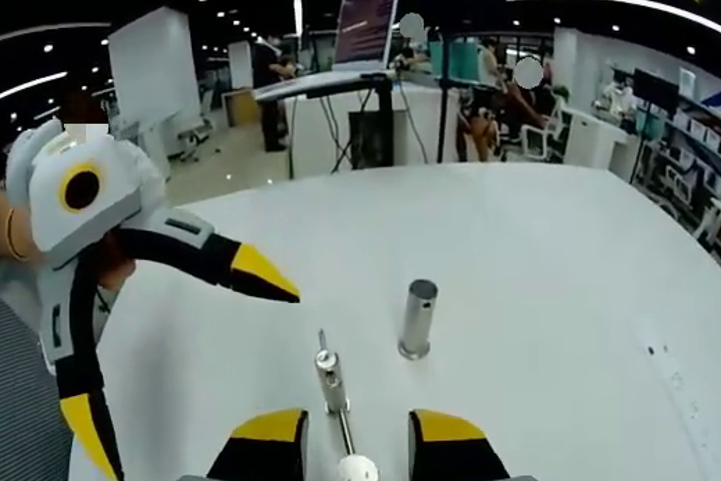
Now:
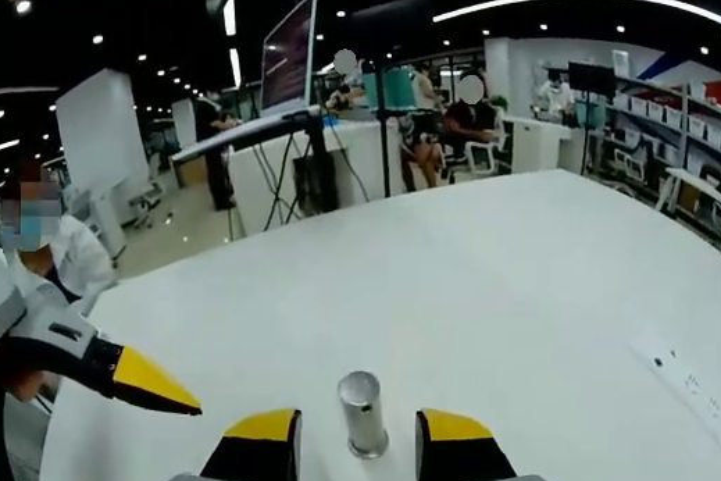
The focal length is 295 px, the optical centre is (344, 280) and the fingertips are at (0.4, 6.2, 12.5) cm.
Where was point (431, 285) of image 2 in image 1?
[477, 242]
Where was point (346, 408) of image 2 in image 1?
[411, 301]
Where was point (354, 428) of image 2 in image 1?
[410, 326]
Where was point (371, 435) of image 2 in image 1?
[420, 338]
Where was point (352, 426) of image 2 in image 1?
[408, 323]
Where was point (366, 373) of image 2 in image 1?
[429, 281]
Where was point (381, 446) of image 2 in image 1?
[422, 351]
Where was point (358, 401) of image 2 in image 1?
[422, 297]
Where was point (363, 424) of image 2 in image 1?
[419, 323]
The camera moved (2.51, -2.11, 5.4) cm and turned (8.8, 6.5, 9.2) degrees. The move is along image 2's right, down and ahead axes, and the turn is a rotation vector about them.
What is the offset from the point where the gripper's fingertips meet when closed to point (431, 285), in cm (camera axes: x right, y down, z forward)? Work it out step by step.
Match in image 1: (477, 242)
Lens distortion: too large to triangulate
Depth ≈ 29.0 cm
Right of the camera ≈ 8.8 cm
Down from the camera ≈ 0.5 cm
From the fingertips = (right, down, depth) - fingertips = (8.8, 0.5, 29.0) - (0.4, 6.2, 12.5) = (8.4, -5.7, 16.5) cm
Is that point where the fingertips would close? no
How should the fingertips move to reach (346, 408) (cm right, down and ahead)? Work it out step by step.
Match in image 1: (411, 301)
Lens distortion: too large to triangulate
Depth ≈ 13.1 cm
Right of the camera ≈ 0.1 cm
Down from the camera ≈ 6.1 cm
From the fingertips = (right, down, depth) - fingertips = (0.1, 6.1, 13.1) - (0.4, 6.2, 12.5) = (-0.3, -0.1, 0.6) cm
Is that point where the fingertips would close? maybe
